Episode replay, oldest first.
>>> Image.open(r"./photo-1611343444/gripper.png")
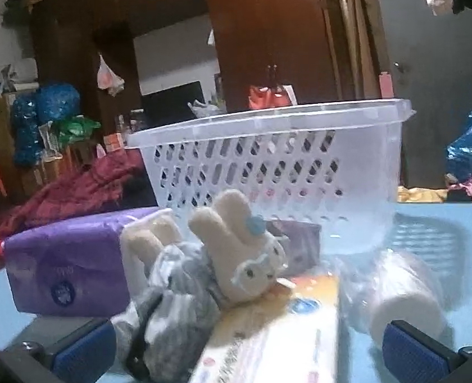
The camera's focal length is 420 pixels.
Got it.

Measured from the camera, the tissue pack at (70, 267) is 0.28 meters away.
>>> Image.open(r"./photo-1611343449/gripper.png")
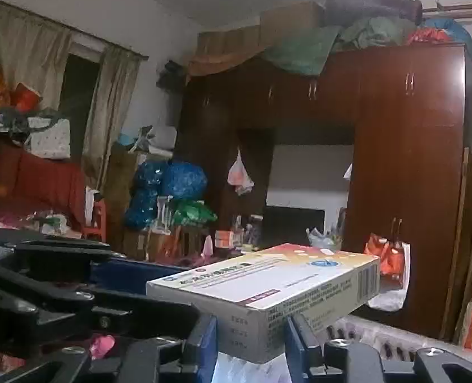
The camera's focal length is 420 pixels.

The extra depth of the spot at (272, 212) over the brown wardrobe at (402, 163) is 0.97 meters.
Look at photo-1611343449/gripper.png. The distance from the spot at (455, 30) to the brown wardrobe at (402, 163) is 1.13 meters.
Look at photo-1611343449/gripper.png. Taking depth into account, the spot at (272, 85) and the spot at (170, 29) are 1.73 meters apart.
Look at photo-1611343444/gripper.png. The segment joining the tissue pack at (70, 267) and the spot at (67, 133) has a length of 3.21 meters.
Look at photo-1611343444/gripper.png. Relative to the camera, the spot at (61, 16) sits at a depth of 3.32 meters.
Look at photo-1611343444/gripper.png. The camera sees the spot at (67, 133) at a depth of 3.19 meters.
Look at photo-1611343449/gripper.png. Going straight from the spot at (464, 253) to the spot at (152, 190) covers 2.55 meters.
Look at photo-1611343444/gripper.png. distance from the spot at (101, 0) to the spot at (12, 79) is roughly 1.17 meters
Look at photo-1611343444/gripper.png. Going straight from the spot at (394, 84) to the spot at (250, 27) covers 1.01 meters.
